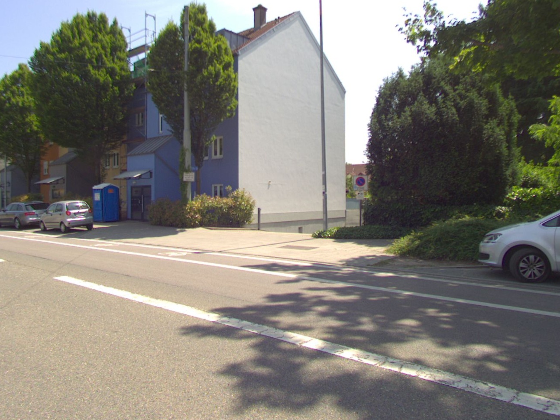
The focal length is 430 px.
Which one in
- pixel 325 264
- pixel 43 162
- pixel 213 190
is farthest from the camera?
pixel 43 162

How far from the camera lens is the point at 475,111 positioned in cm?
1453

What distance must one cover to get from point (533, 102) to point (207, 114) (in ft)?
61.1

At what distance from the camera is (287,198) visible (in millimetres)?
27153

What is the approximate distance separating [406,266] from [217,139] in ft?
54.8

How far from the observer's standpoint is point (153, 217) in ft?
72.6

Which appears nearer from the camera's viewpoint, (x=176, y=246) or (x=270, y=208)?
(x=176, y=246)

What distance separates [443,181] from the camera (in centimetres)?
1509

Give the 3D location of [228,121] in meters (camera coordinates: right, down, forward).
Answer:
(-2.93, -4.90, 24.07)

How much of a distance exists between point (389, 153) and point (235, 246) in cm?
643

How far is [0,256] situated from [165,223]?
10977 millimetres

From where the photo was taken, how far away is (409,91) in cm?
1644

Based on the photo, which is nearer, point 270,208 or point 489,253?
point 489,253

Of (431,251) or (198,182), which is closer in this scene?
(431,251)

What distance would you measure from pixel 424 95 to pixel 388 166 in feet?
8.87

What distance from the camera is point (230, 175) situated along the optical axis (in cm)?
2406

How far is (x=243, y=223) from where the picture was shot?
2325 cm

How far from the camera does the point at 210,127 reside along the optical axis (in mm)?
21242

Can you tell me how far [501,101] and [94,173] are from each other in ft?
93.2

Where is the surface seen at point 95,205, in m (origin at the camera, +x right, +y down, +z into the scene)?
(-11.01, -0.27, 25.11)

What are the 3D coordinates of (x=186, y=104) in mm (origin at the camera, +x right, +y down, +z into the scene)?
(-4579, -5058, 20757)

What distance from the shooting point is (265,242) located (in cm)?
1516

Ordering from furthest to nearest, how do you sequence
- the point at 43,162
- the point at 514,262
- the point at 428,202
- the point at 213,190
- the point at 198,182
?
1. the point at 43,162
2. the point at 213,190
3. the point at 198,182
4. the point at 428,202
5. the point at 514,262
